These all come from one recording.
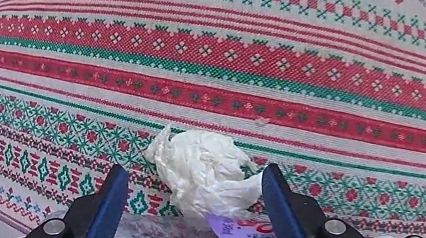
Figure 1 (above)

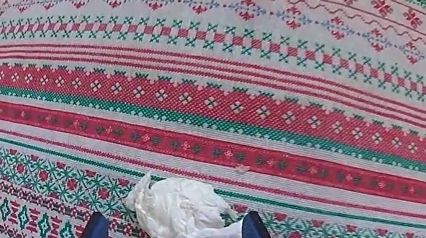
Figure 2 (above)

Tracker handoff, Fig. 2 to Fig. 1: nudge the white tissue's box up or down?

up

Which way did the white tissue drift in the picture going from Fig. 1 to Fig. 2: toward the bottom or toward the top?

toward the bottom

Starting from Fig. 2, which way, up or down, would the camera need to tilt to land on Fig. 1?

down

